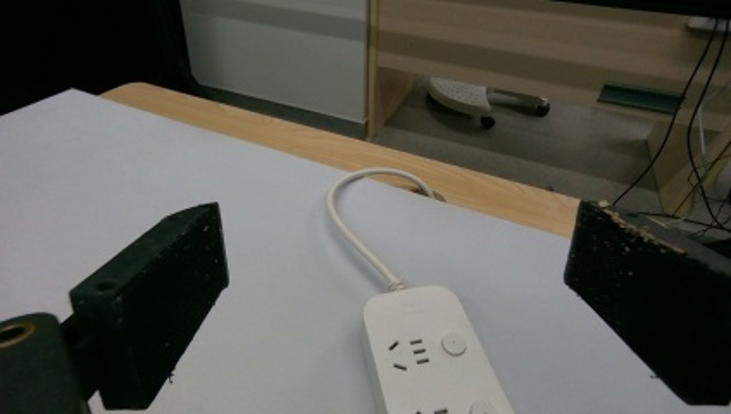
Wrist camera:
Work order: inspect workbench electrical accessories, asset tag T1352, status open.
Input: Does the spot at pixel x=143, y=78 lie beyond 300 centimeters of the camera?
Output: Nope
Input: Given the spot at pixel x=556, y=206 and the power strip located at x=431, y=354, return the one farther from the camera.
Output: The spot at pixel x=556, y=206
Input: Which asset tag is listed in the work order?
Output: The asset tag listed is T1352.
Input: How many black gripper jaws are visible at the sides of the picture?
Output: Two
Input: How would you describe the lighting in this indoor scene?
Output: Dim and slightly grey
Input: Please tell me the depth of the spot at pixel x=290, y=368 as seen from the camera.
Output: 25 centimeters
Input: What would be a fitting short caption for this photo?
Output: Power strip between gripper jaws
